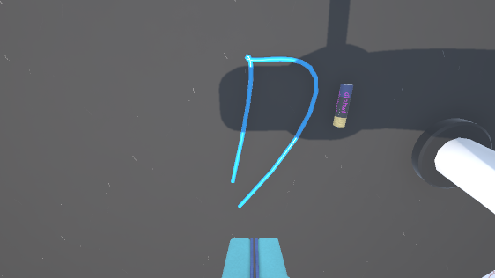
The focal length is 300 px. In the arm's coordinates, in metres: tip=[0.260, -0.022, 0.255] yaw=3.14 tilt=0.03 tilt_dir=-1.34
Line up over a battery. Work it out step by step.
Battery: pixel (343, 105)
Spot straight below the gripper: (253, 117)
Error right in the picture: about 0.105 m
Error up in the picture: about 0.016 m
Picture right, in the arm's axes = (cos(yaw), sin(yaw)) = (cos(3.14), sin(3.14)) = (-1.000, 0.002)
Picture up, in the arm's axes = (-sin(yaw), cos(yaw)) = (-0.002, -1.000)
Move = error right * picture right + error up * picture up = 0.105 * (-1.000, 0.002) + 0.016 * (-0.002, -1.000) = (-0.105, -0.016) m
Target = tip + move = (0.260, -0.022) + (-0.105, -0.016) = (0.155, -0.038) m
Distance to move = sqrt((-0.105)^2 + (-0.016)^2) = 0.106 m
Lined up to begin with (within 0.02 m)? 0.106 >= 0.02, so no
